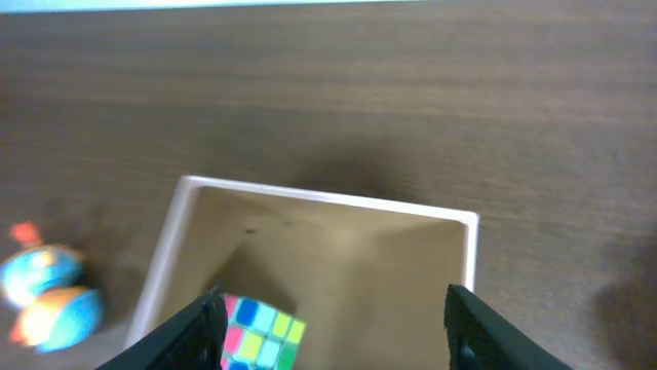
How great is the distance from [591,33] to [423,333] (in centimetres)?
32.5

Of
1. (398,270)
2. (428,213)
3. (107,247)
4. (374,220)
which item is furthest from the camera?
(107,247)

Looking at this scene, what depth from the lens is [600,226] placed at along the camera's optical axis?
0.854 ft

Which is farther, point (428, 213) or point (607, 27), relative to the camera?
point (607, 27)

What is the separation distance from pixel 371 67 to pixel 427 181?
141 millimetres

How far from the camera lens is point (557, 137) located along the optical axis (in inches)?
11.45

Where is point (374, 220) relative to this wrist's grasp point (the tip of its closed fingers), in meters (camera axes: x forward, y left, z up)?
(0.155, -0.037, 0.007)

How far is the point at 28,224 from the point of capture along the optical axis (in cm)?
37.2

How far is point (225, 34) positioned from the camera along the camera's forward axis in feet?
1.362

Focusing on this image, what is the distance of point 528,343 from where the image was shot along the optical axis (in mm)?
63

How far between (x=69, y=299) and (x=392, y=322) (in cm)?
28.4

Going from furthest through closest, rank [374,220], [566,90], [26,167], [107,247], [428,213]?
[26,167] → [107,247] → [566,90] → [374,220] → [428,213]

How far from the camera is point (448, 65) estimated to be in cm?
33.8

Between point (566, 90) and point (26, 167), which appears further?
point (26, 167)

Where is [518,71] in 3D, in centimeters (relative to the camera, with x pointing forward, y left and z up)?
(32.0, -18.7, 10.9)

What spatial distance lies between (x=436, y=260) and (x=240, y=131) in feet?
0.774

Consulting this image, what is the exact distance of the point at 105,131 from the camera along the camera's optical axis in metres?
0.398

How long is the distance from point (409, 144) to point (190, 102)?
0.254 meters

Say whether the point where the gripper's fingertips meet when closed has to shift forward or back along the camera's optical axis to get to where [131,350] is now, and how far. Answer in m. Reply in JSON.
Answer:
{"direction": "back", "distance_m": 0.034}

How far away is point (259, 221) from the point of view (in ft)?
1.038

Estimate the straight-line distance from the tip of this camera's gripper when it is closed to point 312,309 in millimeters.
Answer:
200

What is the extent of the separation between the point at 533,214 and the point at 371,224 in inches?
5.30

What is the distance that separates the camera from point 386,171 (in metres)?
0.311

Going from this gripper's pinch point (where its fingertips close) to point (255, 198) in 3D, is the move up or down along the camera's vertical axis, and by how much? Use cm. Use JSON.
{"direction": "up", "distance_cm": 2.4}

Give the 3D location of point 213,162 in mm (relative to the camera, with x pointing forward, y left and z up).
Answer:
(353, 119, 22)

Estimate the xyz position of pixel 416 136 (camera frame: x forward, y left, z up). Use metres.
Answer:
(0.317, -0.086, 0.045)
